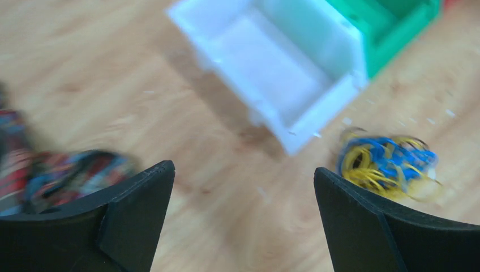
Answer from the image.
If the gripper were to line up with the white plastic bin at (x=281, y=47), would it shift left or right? Right.
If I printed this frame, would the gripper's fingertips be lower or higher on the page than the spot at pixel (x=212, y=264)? Higher.
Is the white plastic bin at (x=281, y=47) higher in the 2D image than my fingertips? Yes.
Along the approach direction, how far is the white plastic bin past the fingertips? 203 mm.
